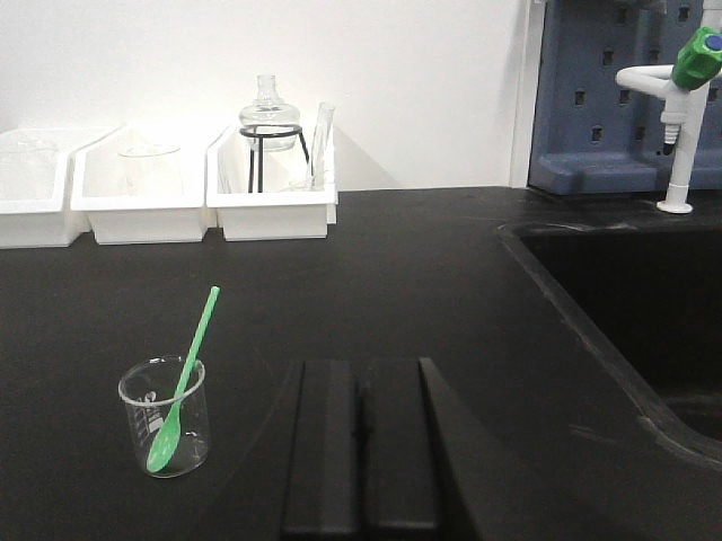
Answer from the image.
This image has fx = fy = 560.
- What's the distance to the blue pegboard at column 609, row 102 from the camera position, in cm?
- about 85.5 cm
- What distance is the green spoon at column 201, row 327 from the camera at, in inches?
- about 14.3 in
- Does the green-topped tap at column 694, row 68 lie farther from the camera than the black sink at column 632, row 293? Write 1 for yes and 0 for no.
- 0
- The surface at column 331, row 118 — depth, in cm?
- about 66.6 cm
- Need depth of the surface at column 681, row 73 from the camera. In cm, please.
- about 54.8 cm
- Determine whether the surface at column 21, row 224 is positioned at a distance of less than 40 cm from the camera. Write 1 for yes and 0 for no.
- 0
